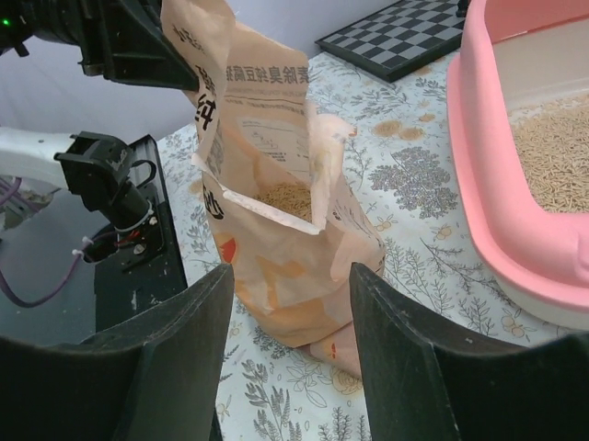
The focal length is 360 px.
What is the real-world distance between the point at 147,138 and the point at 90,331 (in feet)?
1.593

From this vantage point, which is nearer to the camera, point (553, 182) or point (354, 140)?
point (553, 182)

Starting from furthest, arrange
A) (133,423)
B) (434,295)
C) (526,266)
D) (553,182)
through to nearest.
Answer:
(553,182)
(434,295)
(526,266)
(133,423)

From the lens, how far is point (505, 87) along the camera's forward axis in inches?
17.53

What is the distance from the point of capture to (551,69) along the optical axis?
421mm

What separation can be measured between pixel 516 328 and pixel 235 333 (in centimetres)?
24.8

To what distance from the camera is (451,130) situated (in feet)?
1.084

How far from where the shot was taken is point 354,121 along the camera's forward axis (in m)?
0.555

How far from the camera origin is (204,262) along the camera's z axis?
0.452m

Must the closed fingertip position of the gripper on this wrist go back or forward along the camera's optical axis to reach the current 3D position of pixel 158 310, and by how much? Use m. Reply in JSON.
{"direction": "back", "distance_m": 0.055}

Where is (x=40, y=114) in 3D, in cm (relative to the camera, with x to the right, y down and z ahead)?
(-49.5, -21.5, 69.6)

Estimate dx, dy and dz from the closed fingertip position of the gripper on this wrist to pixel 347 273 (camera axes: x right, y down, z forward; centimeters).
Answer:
(3.4, 1.1, 7.6)

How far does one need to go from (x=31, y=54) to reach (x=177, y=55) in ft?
1.724

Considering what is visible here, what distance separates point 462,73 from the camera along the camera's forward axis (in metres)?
0.359

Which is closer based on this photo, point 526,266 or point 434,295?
point 526,266

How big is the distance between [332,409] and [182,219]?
35.6 centimetres

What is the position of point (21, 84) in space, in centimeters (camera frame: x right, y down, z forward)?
(-50.2, -25.7, 65.6)

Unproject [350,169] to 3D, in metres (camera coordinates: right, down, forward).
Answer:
(0.073, -0.073, 0.479)

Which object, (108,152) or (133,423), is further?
(108,152)

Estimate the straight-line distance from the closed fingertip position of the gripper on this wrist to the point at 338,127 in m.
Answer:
0.093

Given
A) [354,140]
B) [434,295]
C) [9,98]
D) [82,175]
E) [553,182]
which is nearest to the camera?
[434,295]

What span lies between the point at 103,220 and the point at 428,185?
1.731 ft

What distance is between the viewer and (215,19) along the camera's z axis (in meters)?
0.207

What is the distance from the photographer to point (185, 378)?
8.4 cm

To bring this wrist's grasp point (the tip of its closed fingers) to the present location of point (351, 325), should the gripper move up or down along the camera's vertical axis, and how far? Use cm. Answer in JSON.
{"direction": "down", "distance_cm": 5.9}

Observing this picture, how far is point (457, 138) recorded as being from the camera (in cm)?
31.9

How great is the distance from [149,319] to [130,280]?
436 mm
